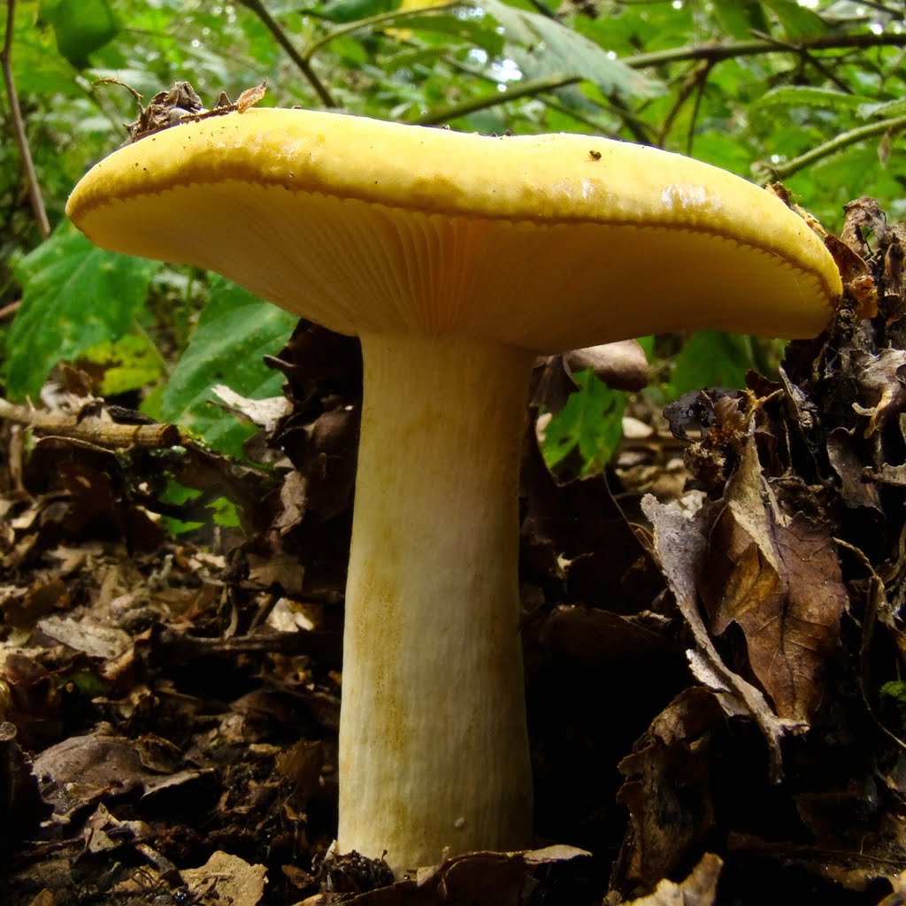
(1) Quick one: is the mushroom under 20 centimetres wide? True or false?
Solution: True.
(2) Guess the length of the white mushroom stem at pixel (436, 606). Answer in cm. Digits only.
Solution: 7.5
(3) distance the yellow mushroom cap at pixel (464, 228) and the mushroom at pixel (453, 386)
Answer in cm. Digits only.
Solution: 3.1
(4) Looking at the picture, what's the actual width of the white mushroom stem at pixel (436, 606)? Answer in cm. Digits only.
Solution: 2.4
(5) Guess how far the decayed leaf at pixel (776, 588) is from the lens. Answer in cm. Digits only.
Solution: 16.0
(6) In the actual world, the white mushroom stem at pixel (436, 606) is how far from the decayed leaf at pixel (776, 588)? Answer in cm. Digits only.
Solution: 4.7
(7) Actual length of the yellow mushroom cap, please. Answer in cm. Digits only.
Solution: 9.5
